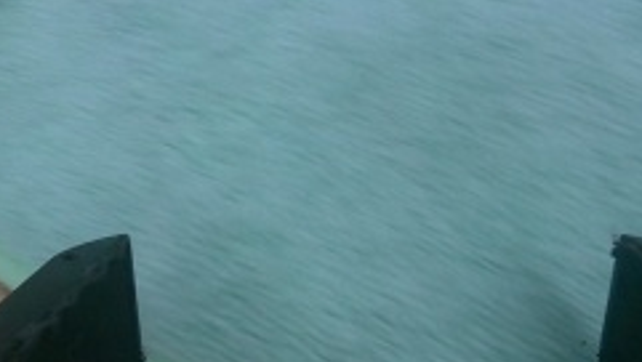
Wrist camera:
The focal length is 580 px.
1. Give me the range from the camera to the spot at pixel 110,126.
15.2cm.
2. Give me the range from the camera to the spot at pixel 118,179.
14.3cm.
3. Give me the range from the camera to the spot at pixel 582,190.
12.8cm.
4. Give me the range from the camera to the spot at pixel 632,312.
8.4cm.
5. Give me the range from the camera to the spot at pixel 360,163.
13.8cm.
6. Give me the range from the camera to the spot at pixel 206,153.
14.4cm.
